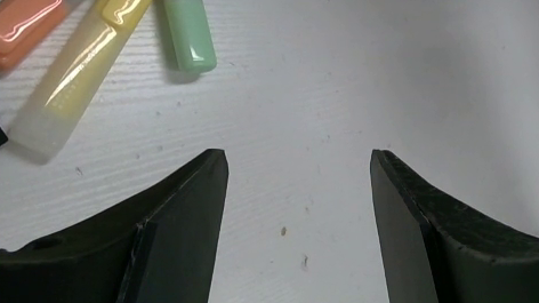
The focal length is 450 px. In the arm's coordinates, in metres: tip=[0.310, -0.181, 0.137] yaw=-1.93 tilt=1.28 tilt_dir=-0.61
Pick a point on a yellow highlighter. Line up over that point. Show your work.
Yellow highlighter: pixel (43, 126)
Going straight down, the gripper lands at: (156, 193)
Offset right in the image ≈ -0.060 m
Offset up in the image ≈ 0.028 m
Image right, in the arm's axes = (cos(yaw), sin(yaw)) = (cos(-1.93), sin(-1.93)) = (-0.352, -0.936)
Image up, in the arm's axes = (-sin(yaw), cos(yaw)) = (0.936, -0.352)
Move = offset right · image right + offset up · image up = -0.060 · (-0.352, -0.936) + 0.028 · (0.936, -0.352) = (0.047, 0.046) m
Goal = tip + move = (0.310, -0.181) + (0.047, 0.046) = (0.357, -0.135) m
Distance to move = √(0.047² + 0.046²) = 0.066 m
Already lined up (within 0.02 m)? 0.066 ≥ 0.02, so no
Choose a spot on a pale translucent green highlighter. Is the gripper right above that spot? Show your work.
Pale translucent green highlighter: pixel (183, 5)
Going straight down, the gripper lands at: (156, 193)
Offset right in the image ≈ -0.001 m
Offset up in the image ≈ 0.108 m
Image right, in the arm's axes = (cos(yaw), sin(yaw)) = (cos(-1.93), sin(-1.93)) = (-0.352, -0.936)
Image up, in the arm's axes = (-sin(yaw), cos(yaw)) = (0.936, -0.352)
Move = offset right · image right + offset up · image up = -0.001 · (-0.352, -0.936) + 0.108 · (0.936, -0.352) = (0.101, -0.037) m
Goal = tip + move = (0.310, -0.181) + (0.101, -0.037) = (0.411, -0.218) m
Distance to move = √(0.101² + (-0.037)²) = 0.108 m
Lined up (within 0.02 m)? 0.108 ≥ 0.02, so no
